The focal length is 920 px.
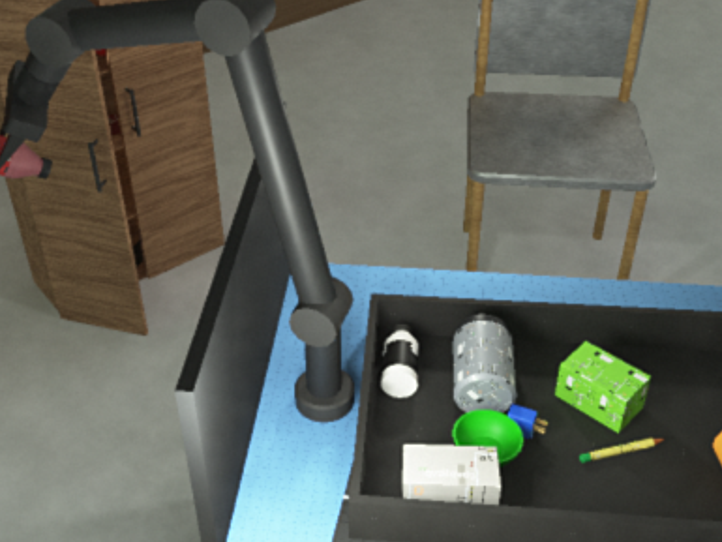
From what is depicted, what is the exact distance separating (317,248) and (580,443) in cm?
47.4

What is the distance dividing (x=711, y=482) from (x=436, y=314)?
1.504ft

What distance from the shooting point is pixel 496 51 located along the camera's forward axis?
239.7 centimetres

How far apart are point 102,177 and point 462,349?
1102 millimetres

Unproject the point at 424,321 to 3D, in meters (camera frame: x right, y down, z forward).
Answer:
(0.102, 0.081, 1.476)

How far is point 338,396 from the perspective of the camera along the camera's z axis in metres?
1.346

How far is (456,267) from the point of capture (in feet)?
8.640

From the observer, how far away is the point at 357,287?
1590mm

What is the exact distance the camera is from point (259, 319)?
1340 millimetres

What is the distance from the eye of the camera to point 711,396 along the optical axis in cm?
139.2

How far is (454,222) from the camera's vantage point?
9.194ft

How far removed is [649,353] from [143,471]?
116.4 centimetres

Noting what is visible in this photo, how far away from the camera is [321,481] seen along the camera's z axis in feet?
4.174

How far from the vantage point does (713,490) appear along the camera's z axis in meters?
1.261

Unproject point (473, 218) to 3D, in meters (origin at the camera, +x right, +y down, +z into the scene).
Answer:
(0.276, -0.129, 2.263)

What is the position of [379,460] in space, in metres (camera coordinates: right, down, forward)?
(0.026, 0.264, 1.296)
